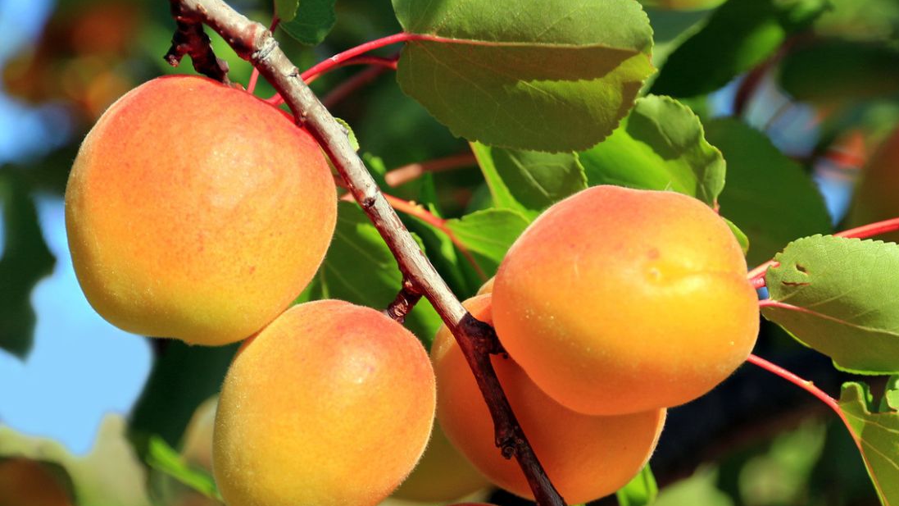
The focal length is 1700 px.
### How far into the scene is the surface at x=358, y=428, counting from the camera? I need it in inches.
11.3 inches.

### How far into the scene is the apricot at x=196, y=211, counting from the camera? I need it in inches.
11.1 inches.

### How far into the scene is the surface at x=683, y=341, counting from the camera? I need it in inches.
11.1 inches.

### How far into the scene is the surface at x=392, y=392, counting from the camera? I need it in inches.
11.4 inches.

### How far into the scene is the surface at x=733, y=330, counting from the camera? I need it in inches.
11.3 inches.

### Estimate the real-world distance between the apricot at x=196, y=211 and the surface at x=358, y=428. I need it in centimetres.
4.5 centimetres.

